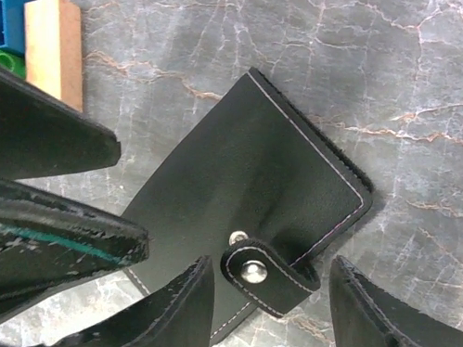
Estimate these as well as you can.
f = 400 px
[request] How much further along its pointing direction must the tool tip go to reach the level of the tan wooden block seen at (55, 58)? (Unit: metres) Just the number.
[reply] 0.107
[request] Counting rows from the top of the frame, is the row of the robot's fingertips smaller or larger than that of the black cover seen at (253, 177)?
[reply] larger
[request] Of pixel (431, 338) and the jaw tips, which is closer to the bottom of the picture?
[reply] pixel (431, 338)
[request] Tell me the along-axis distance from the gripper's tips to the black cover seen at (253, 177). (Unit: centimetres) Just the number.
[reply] 3.6
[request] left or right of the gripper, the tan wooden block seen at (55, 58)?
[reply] left
